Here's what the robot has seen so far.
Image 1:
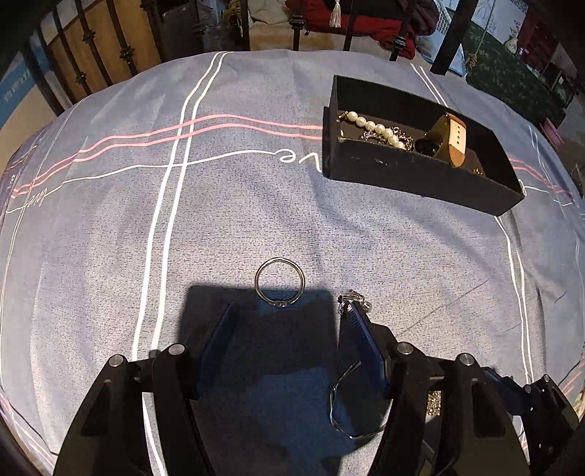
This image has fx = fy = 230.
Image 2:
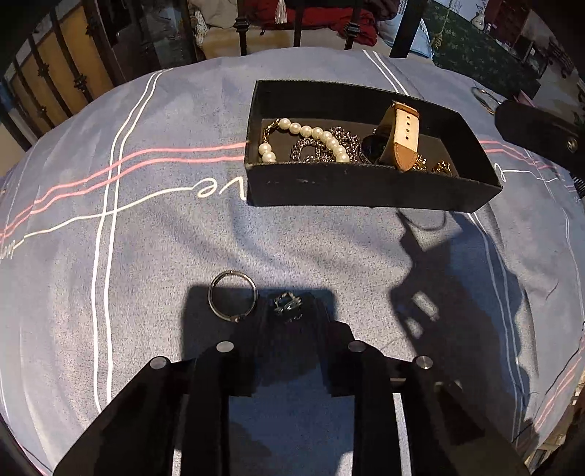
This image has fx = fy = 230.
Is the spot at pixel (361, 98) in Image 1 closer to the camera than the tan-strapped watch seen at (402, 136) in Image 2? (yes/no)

No.

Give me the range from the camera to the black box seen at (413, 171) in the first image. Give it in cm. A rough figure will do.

14

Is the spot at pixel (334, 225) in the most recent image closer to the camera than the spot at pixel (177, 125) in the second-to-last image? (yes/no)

Yes.

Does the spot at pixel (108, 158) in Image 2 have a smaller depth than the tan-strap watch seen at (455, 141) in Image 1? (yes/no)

No.

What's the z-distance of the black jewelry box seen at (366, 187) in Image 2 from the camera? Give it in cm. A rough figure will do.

13

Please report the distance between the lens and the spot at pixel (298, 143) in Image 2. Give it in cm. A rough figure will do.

16

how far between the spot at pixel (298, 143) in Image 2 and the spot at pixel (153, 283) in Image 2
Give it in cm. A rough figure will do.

14

